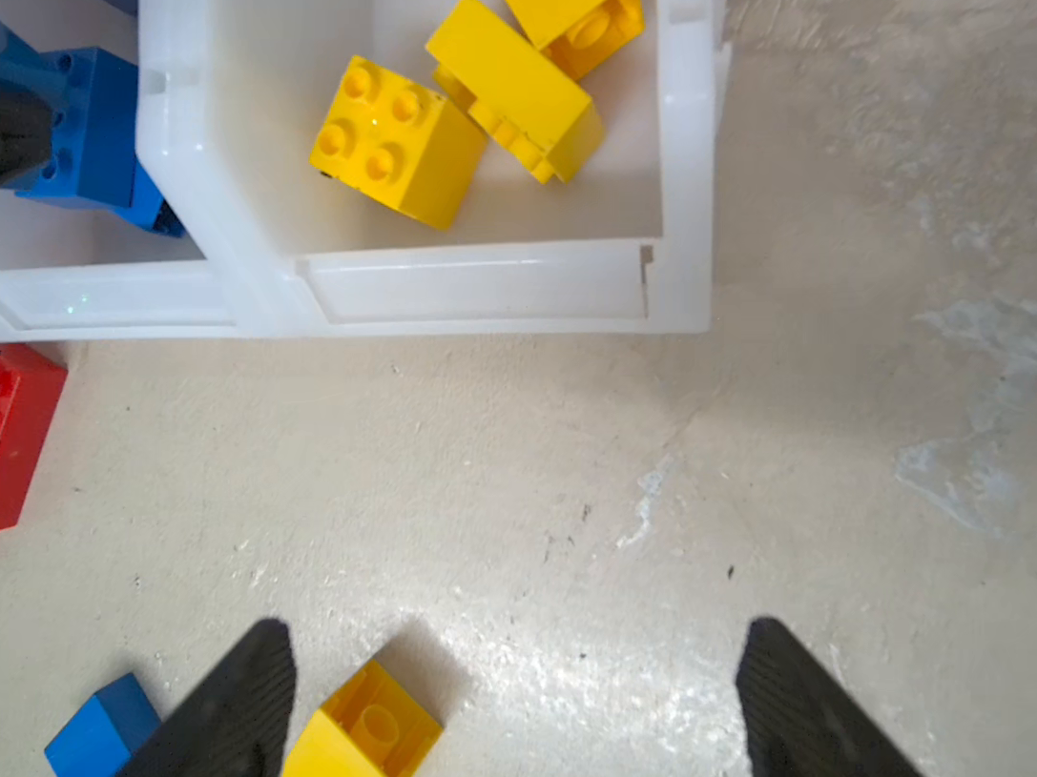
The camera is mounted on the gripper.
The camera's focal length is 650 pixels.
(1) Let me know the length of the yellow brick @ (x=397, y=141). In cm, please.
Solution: 4.5 centimetres
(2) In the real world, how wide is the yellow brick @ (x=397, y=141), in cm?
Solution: 3.1 centimetres
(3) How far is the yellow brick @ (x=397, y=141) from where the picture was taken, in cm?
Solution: 17.4 centimetres
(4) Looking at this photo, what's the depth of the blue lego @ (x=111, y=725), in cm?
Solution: 22.2 centimetres
